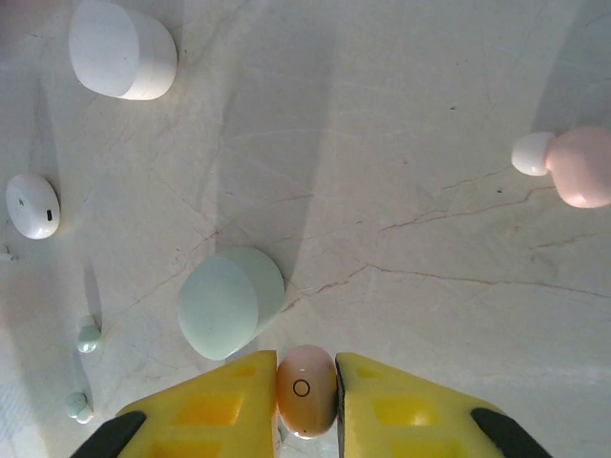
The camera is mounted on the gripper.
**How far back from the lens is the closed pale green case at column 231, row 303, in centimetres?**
15.9 centimetres.

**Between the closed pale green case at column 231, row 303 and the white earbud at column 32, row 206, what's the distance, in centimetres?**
19.9 centimetres.

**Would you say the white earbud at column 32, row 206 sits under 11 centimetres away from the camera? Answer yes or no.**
No.

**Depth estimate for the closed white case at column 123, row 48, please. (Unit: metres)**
0.165 metres.

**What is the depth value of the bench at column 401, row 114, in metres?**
0.130 metres.

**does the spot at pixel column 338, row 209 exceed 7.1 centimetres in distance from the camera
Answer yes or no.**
Yes.

